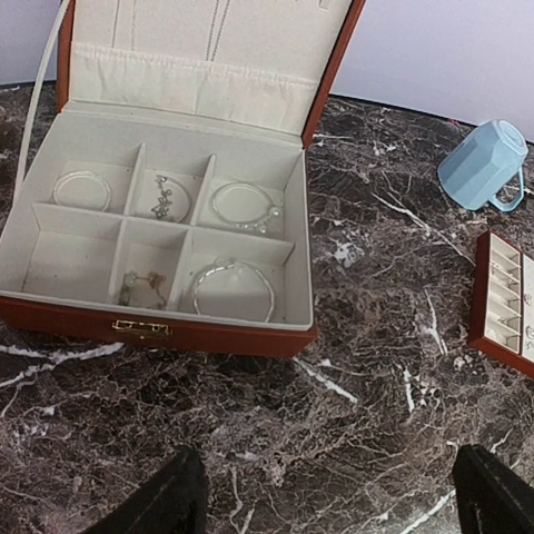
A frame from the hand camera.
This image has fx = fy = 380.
Query: how much the gripper must go left-right, up-down and front-back for touching the light-blue mug?
a. 0.192 m to the right, then 0.036 m down, then 0.375 m forward b. 0.192 m to the left, then 0.036 m up, then 0.375 m forward c. 0.192 m to the right, then 0.036 m up, then 0.375 m forward d. 0.192 m to the left, then 0.036 m down, then 0.375 m forward
Result: c. 0.192 m to the right, then 0.036 m up, then 0.375 m forward
Query: What distance lies between the wooden box at (528, 319) and the tips of the gripper?
a. 0.386 m b. 1.385 m c. 0.731 m
Result: a. 0.386 m
